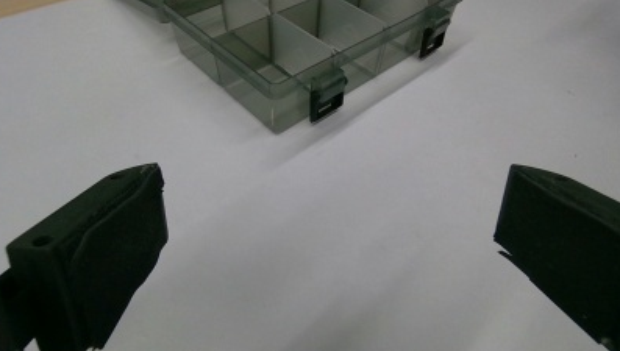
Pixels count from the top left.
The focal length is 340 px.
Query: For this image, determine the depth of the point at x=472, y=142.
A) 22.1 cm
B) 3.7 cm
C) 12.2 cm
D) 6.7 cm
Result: A
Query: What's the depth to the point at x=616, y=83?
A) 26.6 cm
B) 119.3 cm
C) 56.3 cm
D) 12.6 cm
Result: A
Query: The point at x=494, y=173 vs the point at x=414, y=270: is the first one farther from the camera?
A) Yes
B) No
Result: A
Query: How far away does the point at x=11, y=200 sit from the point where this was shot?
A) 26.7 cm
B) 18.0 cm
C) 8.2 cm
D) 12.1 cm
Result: B
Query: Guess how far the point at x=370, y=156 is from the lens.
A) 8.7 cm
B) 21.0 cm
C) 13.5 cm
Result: B
